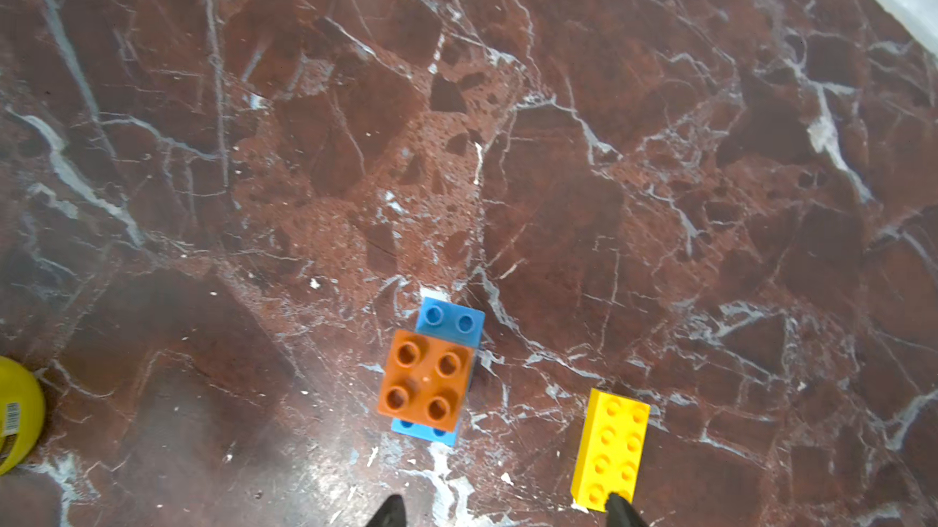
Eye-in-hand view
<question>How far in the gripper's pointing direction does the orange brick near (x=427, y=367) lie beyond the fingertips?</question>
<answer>Around 2.1 in.</answer>
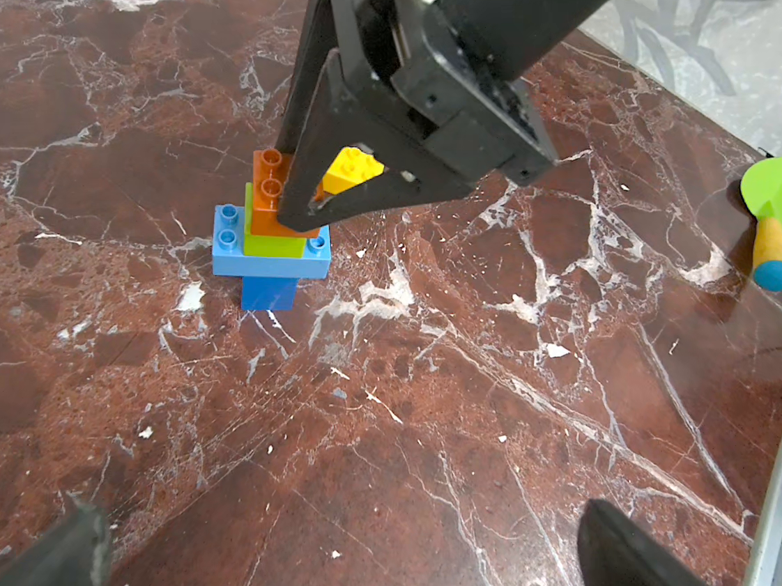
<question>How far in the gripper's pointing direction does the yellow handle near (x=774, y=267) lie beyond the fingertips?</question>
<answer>Around 10.2 in.</answer>
